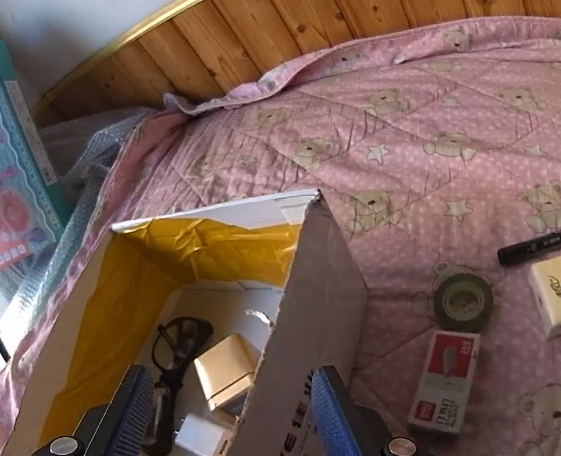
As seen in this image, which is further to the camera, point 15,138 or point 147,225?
point 15,138

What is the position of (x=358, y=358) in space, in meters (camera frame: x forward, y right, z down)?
(0.275, 0.063, 0.099)

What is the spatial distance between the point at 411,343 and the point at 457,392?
0.196 ft

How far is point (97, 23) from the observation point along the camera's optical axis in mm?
599

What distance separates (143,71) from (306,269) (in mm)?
645

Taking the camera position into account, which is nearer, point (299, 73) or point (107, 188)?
point (299, 73)

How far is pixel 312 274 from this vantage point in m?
0.214

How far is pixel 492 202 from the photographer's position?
1.001 feet

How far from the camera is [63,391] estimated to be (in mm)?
274

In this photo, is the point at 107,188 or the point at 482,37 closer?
the point at 482,37

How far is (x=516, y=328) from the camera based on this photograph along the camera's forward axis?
23.0 cm

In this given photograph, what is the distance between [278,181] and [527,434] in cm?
37.4

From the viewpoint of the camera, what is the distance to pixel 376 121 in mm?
447

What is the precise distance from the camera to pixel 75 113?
0.819 m

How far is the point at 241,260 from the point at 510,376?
241 mm

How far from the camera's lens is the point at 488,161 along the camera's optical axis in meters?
0.328

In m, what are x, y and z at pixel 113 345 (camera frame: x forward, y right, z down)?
(0.331, -0.164, 0.115)
